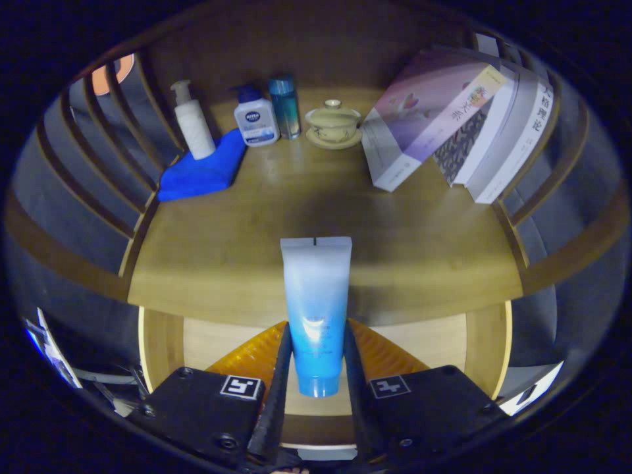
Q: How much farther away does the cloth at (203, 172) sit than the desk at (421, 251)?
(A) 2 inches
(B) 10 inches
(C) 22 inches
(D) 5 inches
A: A
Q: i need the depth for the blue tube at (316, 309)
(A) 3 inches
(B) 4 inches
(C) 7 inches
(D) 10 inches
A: B
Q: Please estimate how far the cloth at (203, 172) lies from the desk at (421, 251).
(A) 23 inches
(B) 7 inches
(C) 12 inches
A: C
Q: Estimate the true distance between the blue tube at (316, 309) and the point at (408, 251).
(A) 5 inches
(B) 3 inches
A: A
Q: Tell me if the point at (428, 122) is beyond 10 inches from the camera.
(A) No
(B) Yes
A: A
